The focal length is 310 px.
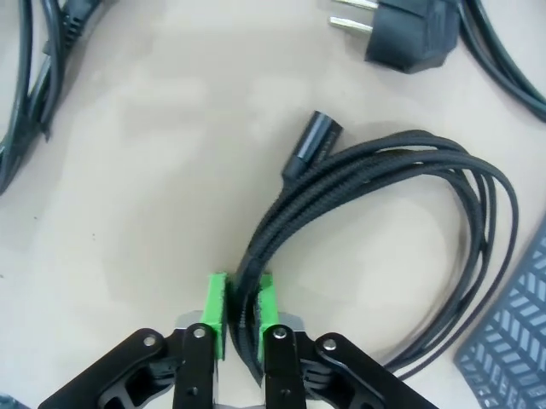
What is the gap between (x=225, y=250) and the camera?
145 mm

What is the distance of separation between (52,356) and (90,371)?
5.82 inches

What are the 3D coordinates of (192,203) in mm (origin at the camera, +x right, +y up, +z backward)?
(-37, 3, -137)

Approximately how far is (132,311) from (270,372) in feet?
0.341

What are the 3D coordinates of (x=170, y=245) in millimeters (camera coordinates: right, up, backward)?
(-50, -17, -142)

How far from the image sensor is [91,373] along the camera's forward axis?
70 mm

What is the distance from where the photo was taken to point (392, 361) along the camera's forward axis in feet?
0.585

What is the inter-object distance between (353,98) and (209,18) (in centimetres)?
7.3

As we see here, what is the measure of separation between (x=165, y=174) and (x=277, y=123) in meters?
0.055

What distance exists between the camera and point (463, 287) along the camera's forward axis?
16.0cm

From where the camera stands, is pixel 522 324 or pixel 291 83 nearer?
pixel 291 83

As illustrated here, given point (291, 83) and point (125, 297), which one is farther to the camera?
point (125, 297)

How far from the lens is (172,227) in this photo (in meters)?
0.140

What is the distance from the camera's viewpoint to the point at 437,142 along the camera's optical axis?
12.8 centimetres

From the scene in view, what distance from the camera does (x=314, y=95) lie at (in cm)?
12.8

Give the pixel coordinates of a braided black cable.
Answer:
(402,163)

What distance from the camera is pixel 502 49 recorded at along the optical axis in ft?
0.390

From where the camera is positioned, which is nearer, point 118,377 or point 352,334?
point 118,377
